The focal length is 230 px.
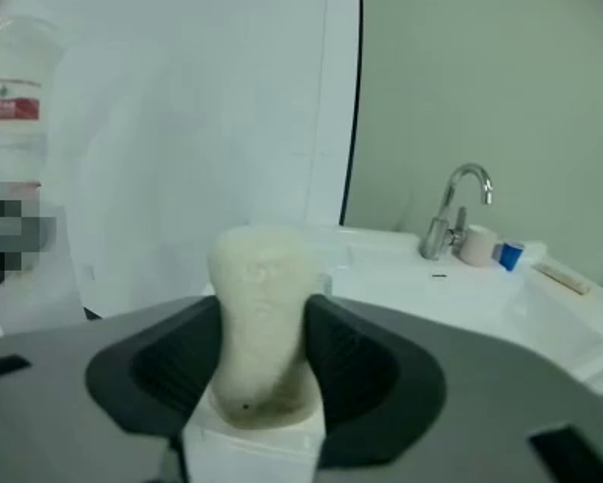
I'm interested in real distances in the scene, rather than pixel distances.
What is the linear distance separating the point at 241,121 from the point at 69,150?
84.4 centimetres

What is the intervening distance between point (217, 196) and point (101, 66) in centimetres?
71.7

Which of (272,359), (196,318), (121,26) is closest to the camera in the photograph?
(196,318)

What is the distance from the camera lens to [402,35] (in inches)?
22.56

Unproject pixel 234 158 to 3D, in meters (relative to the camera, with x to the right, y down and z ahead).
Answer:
(-0.190, -0.235, 0.608)

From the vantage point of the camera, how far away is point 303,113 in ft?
1.805

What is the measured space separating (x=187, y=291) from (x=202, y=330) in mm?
820

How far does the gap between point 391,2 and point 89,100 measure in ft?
4.019

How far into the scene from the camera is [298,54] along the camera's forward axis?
0.486m

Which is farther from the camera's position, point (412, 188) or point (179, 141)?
point (412, 188)

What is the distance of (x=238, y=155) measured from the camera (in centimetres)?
60.3

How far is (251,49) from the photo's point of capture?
1.581 feet

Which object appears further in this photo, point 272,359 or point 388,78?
point 388,78

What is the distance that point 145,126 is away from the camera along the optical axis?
1.914ft

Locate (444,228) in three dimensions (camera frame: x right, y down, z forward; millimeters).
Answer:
(383, -19, 591)

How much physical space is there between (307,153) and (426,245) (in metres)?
0.414

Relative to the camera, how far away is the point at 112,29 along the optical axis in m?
0.433

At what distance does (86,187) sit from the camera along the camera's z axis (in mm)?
693

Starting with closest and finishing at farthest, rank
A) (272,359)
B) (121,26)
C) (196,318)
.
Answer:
(196,318) → (272,359) → (121,26)

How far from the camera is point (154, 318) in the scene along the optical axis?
80 millimetres

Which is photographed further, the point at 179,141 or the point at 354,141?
the point at 354,141

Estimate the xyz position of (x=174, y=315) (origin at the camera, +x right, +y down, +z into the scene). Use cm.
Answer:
(-5.0, 3.3, 8.7)

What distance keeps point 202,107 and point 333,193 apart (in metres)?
0.462
